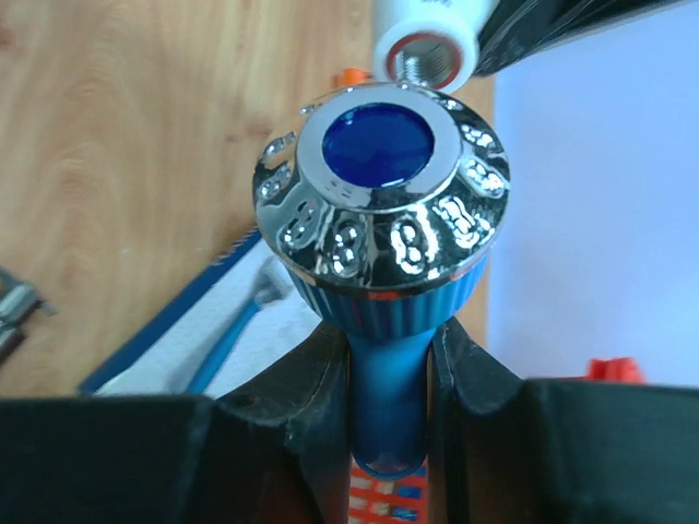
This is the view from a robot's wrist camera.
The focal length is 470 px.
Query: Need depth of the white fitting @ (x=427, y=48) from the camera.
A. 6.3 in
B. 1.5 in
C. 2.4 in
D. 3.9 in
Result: A
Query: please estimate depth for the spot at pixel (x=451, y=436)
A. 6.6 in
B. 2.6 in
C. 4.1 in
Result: B
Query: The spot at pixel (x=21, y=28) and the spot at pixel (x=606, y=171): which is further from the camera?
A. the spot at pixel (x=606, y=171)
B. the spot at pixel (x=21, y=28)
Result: A
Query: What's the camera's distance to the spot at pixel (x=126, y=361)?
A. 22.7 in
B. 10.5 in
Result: B
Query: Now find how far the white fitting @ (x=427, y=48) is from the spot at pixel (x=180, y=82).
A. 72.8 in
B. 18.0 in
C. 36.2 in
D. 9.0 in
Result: D
